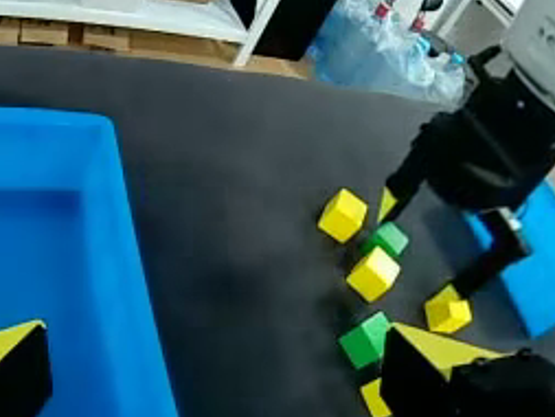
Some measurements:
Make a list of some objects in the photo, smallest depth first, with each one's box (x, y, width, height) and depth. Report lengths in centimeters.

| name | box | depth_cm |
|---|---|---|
| green cube | [340, 312, 50, 57] | 31.2 |
| yellow cube | [347, 248, 52, 55] | 35.8 |
| yellow cube | [423, 285, 49, 49] | 36.4 |
| yellow cube | [318, 189, 48, 55] | 39.1 |
| green cube | [364, 222, 44, 37] | 39.3 |

